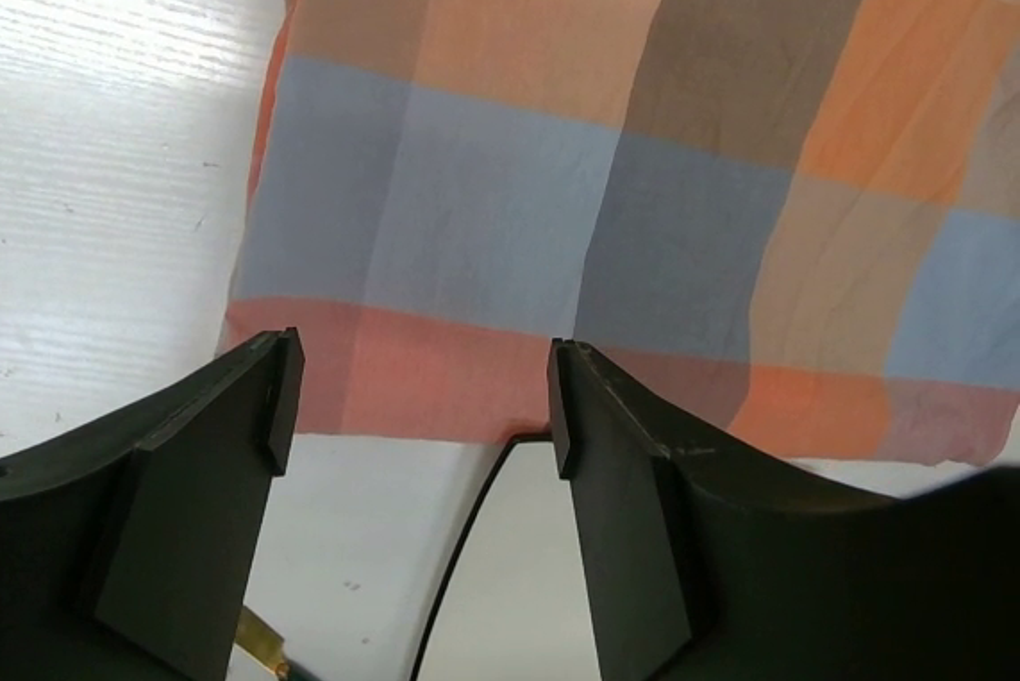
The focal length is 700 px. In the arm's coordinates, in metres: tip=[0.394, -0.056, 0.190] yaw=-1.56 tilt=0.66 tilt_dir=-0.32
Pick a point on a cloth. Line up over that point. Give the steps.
Cloth: at (668, 100)
Spot straight below the gripper: (344, 214)
Gap right in the picture: about 0.150 m
Gap up in the picture: about 0.047 m
Picture right, in the arm's axes = (cos(yaw), sin(yaw)) = (cos(-1.56), sin(-1.56)) = (0.011, -1.000)
Picture up, in the arm's axes = (-sin(yaw), cos(yaw)) = (1.000, 0.011)
Move = gap right * picture right + gap up * picture up = 0.150 * (0.011, -1.000) + 0.047 * (1.000, 0.011) = (0.049, -0.149) m
Goal = tip + move = (0.394, -0.056) + (0.049, -0.149) = (0.443, -0.205) m
Length of the move = sqrt(0.049^2 + (-0.149)^2) = 0.157 m
Already lined up (within 0.02 m)? 0.157 >= 0.02, so no
